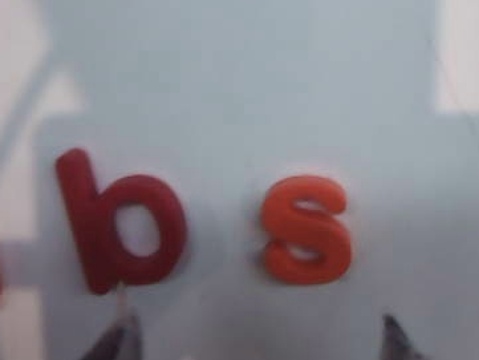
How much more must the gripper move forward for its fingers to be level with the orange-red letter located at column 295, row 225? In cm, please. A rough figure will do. around 3 cm
